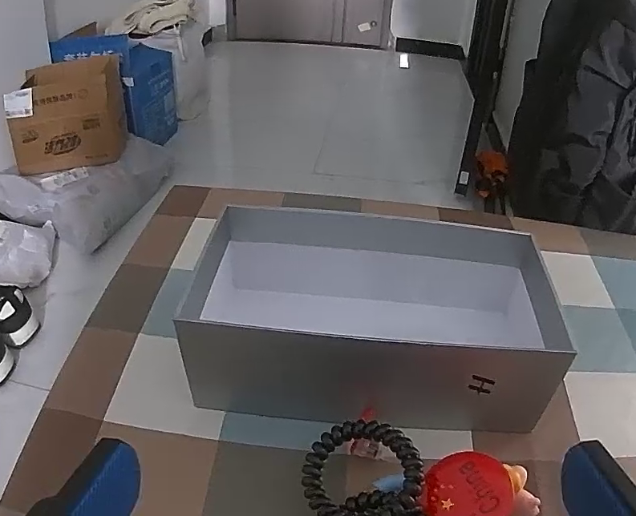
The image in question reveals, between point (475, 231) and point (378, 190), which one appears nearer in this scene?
point (475, 231)

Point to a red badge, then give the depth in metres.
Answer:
(465, 494), 0.182 metres

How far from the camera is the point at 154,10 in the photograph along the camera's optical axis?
126.2 centimetres

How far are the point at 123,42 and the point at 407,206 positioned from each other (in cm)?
105.3

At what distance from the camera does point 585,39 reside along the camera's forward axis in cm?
45.8

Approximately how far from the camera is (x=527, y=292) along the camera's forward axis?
264mm

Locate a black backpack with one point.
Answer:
(613,82)

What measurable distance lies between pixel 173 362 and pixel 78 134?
3.067 feet

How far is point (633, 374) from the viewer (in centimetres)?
25.9

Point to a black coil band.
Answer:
[361, 482]

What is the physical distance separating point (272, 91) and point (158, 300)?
1630 mm

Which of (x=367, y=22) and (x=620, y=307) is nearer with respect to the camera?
(x=620, y=307)

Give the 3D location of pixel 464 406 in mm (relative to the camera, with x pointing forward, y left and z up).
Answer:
(220, -70, -70)

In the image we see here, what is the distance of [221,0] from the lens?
2283 mm

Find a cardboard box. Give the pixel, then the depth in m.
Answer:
[68, 130], 0.988 m

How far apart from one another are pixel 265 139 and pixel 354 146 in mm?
267

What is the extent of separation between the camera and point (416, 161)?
138.3cm

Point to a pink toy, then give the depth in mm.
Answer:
(521, 490), 185 mm

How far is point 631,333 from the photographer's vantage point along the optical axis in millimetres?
288

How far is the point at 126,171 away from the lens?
1071 mm

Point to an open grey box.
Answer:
(373, 378)

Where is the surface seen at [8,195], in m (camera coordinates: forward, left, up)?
(0.967, 0.707, 0.158)

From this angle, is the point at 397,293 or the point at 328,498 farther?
the point at 397,293
